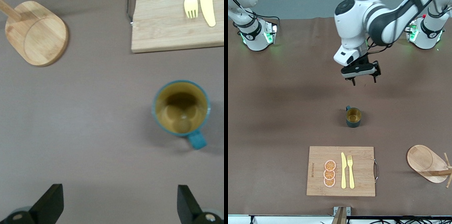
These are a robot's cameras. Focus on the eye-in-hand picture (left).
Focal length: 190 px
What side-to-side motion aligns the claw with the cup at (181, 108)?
10 centimeters right.
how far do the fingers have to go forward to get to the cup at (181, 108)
Roughly 21 centimeters.
